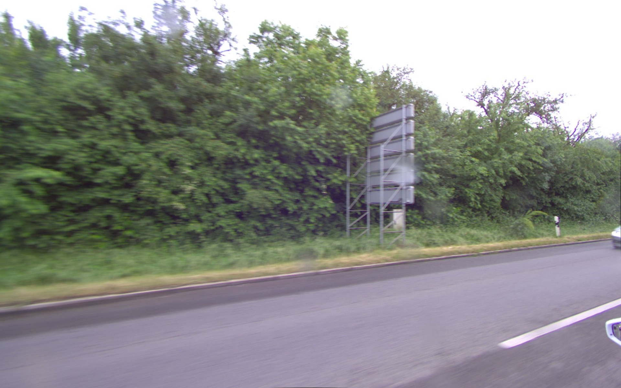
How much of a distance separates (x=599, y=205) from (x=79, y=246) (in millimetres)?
32994

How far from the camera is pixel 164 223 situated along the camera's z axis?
9913mm

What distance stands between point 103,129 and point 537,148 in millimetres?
22642

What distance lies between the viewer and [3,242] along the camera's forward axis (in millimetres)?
7398

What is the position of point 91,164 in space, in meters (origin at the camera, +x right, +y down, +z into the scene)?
(-5.93, -0.81, 8.52)

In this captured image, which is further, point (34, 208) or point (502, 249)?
point (502, 249)

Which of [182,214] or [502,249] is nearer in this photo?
[182,214]

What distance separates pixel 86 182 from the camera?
898cm

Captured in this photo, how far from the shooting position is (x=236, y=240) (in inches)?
397

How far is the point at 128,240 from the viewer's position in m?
9.16

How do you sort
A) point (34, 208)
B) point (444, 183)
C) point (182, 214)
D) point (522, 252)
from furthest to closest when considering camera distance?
point (444, 183), point (522, 252), point (182, 214), point (34, 208)

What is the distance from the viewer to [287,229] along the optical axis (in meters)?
11.9

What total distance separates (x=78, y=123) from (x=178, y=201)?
327 centimetres

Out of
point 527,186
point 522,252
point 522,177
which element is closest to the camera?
point 522,252

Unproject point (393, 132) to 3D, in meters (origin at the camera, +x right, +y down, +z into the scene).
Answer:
(2.78, -2.14, 11.02)

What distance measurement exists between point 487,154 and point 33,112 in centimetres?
2006

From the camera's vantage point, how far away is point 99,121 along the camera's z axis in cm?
897

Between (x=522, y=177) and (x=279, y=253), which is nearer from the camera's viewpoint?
(x=279, y=253)

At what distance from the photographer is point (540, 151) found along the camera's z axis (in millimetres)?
19690

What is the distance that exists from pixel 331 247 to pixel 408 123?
4.90 metres

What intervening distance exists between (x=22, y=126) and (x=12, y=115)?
62cm

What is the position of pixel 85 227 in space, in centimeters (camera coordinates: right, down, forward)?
(-665, 88, 932)

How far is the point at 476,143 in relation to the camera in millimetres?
18701
